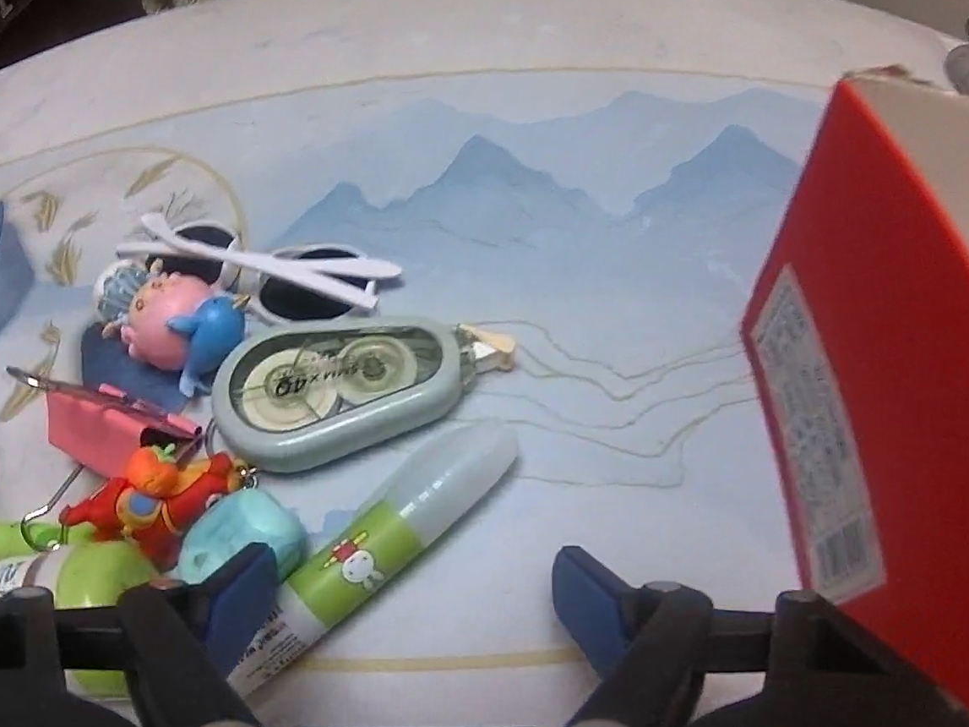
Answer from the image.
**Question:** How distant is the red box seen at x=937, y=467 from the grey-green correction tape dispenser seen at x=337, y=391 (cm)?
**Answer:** 16.7 centimetres.

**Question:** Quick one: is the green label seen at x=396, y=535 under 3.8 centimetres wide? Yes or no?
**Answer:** Yes.

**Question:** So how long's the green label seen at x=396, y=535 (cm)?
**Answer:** 3.5 centimetres.

